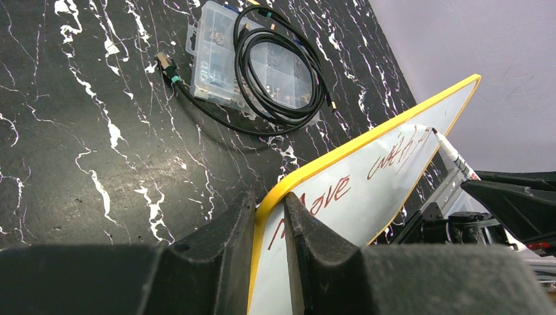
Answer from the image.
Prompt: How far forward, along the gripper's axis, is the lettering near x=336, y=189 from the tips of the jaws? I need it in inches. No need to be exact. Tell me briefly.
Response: Along the tool axis, the lettering near x=336, y=189 sits beyond the tool tip by 1 inch.

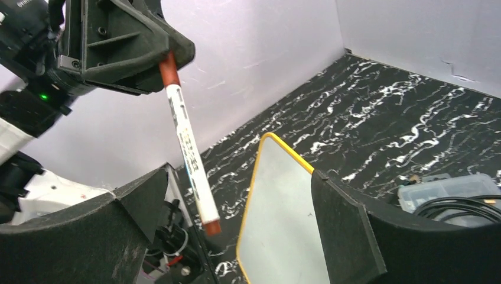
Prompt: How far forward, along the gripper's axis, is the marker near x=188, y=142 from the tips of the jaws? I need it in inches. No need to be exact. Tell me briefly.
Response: Along the tool axis, the marker near x=188, y=142 sits beyond the tool tip by 1 inch.

